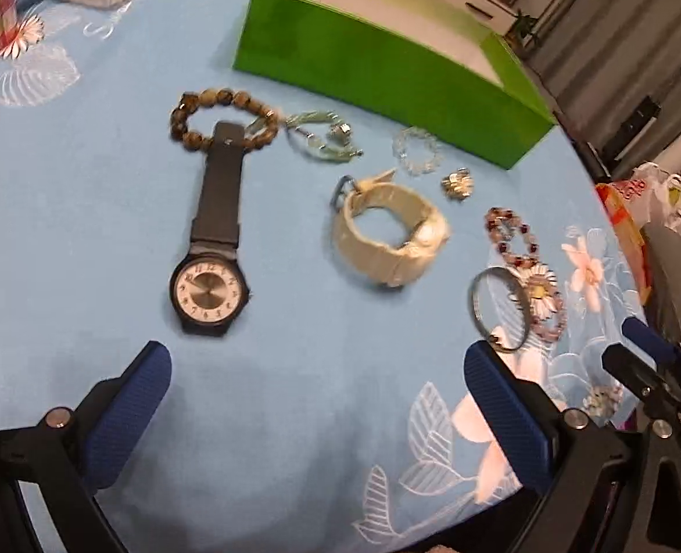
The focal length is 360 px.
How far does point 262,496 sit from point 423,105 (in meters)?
0.28

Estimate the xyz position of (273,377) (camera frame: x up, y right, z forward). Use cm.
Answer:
(-4.6, -2.9, 15.5)

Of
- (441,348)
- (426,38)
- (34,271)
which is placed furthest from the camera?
(426,38)

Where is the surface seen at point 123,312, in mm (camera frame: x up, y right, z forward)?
(-18, -95, 137)

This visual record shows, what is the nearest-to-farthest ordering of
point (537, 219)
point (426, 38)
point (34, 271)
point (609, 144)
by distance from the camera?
point (34, 271) < point (537, 219) < point (426, 38) < point (609, 144)

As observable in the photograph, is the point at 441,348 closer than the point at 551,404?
No

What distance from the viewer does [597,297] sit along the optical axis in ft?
1.00

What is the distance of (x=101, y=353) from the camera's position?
0.13 metres

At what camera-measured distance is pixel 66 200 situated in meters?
0.14

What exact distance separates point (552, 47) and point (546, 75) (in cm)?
25.2

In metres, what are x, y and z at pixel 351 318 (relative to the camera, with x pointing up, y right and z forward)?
(-0.022, 0.006, 0.184)

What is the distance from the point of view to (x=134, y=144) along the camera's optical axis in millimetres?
170

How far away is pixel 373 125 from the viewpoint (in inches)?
10.24

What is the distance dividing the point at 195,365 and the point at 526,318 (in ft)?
0.73

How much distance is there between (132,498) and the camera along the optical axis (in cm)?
10.7

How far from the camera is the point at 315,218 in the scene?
0.658 feet

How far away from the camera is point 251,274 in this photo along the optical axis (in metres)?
0.17

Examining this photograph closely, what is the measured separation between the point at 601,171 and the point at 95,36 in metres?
2.30

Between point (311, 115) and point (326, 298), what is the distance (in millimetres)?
132

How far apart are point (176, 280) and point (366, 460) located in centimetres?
11.9

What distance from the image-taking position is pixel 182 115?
0.18 metres

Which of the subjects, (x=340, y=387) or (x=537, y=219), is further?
(x=537, y=219)

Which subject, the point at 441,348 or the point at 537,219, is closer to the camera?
the point at 441,348
